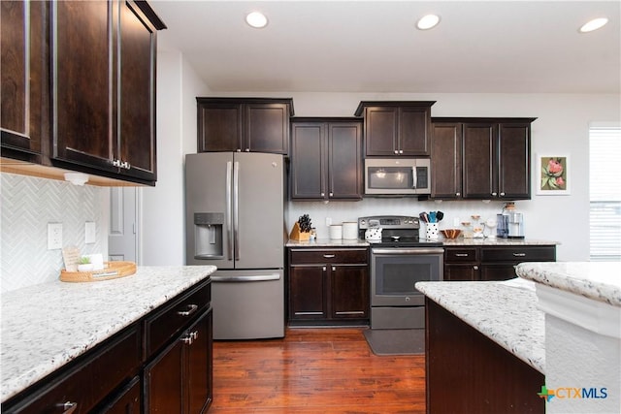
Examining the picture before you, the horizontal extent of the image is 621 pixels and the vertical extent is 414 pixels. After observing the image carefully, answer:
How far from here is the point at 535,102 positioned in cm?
386

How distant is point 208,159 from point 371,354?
232 centimetres

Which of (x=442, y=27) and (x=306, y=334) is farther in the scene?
(x=306, y=334)

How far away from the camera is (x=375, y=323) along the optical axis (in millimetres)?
3064

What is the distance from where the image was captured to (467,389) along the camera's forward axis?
1001 mm

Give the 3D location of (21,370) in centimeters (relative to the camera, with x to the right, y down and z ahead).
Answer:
(-60, 34, 61)

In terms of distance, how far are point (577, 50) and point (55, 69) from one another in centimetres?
401

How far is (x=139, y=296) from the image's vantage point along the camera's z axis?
1.16 metres

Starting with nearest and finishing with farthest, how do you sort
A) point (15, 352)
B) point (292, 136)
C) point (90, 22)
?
point (15, 352), point (90, 22), point (292, 136)

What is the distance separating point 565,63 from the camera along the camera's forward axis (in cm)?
304

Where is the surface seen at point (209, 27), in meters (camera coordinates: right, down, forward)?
(-0.83, -1.47, 2.38)

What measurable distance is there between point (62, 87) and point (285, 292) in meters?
2.53

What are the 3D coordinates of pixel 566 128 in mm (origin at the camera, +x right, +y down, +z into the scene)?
(3388, -1041, 3855)

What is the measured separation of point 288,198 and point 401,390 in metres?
2.23

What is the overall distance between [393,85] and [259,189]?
2.15 metres

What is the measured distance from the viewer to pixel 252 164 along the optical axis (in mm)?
2801

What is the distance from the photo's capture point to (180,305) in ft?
4.51

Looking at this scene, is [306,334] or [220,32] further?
[306,334]

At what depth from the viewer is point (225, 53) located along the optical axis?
2.79m

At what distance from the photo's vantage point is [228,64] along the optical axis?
301 cm

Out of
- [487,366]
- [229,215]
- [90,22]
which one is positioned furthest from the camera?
[229,215]

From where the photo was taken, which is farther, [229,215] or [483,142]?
[483,142]

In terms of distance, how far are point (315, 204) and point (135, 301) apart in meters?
2.73
